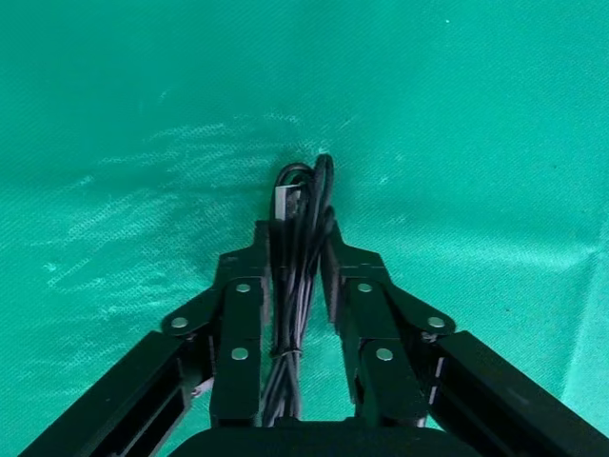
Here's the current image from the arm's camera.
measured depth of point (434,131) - 16.9 cm
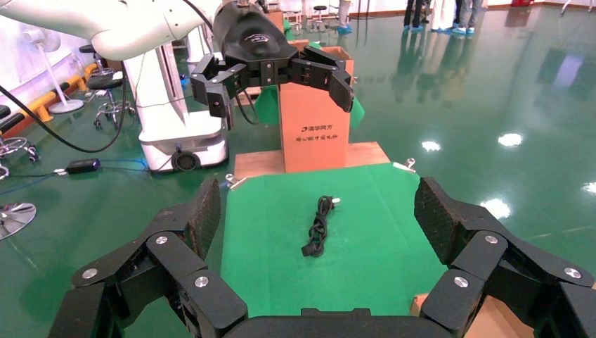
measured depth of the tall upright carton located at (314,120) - 169.9 cm
